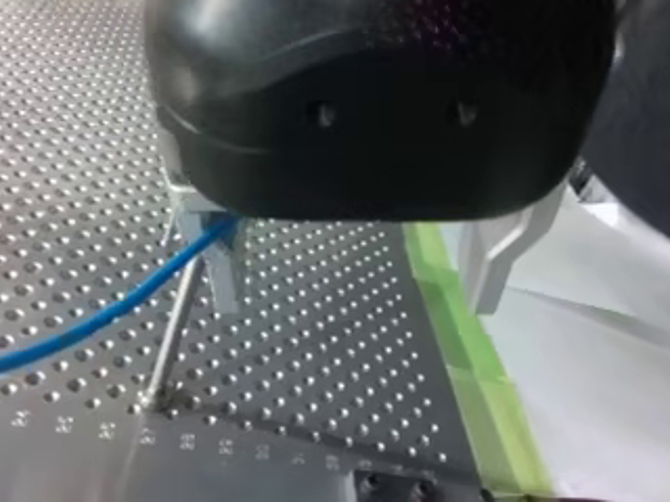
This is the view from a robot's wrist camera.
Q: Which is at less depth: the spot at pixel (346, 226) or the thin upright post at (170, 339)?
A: thin upright post at (170, 339)
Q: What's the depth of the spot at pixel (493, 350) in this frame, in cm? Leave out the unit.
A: 47.8
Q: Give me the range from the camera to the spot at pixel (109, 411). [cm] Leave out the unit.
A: 31.6
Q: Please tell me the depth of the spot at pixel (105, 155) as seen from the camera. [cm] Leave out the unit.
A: 48.9
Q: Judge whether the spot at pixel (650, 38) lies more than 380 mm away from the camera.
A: yes
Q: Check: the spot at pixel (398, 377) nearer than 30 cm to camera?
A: no
